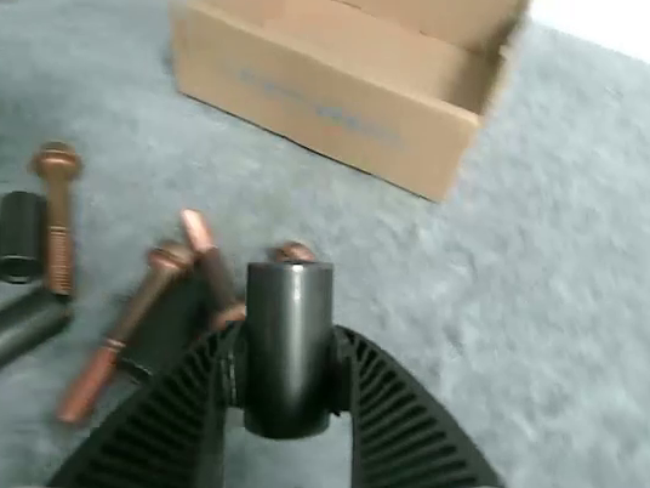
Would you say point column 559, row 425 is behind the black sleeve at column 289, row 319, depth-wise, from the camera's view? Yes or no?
yes

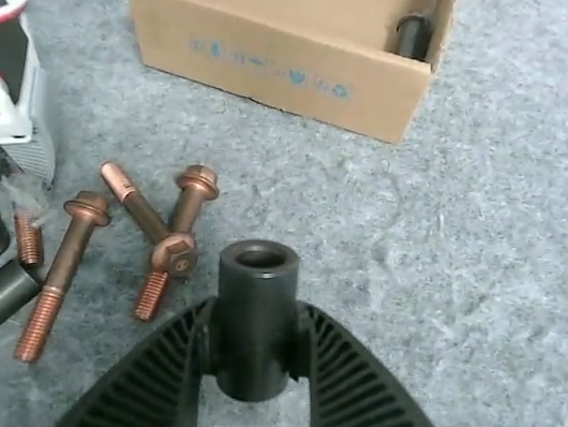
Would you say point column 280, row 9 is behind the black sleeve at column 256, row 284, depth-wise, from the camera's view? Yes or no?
yes

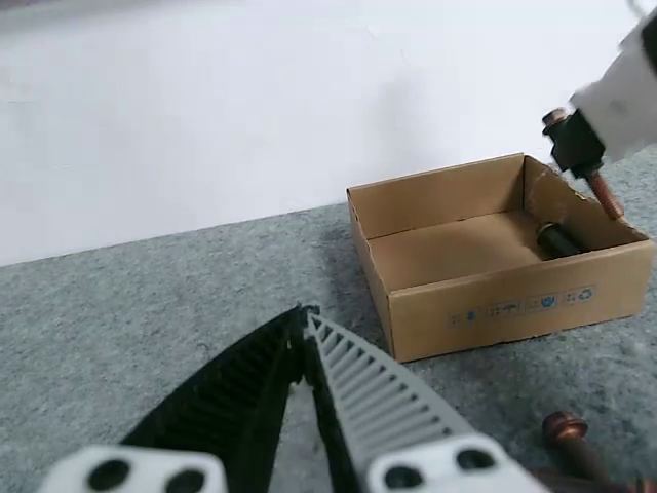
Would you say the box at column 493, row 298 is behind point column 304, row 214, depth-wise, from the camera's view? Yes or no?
no

